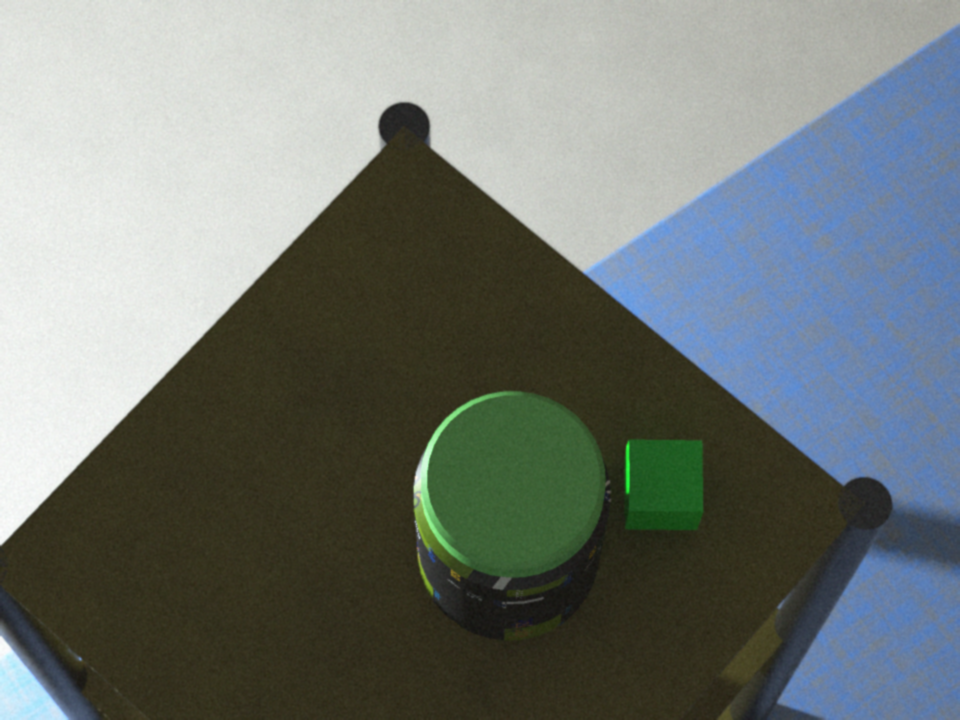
Is the jar at pixel (511, 515) nearer to the camera than the spot at pixel (793, 357), or the other way round?
=> jar at pixel (511, 515)
Is the spot at pixel (277, 166) nearer to the camera than the block at pixel (663, 484), or the other way round?
=> block at pixel (663, 484)
Is the spot at pixel (263, 645) nearer to the camera than the spot at pixel (715, 309), or the other way round?
=> spot at pixel (263, 645)
Is the spot at pixel (751, 716) nearer to the camera than the spot at pixel (606, 97), or the other way round?
=> spot at pixel (751, 716)
Estimate how far from the lens the spot at pixel (732, 717) is. In m, please. Digits only.
=> 1.36
What's the spatial distance between the jar at pixel (511, 515) and the spot at pixel (793, 357), in m? Digits only.
=> 0.60
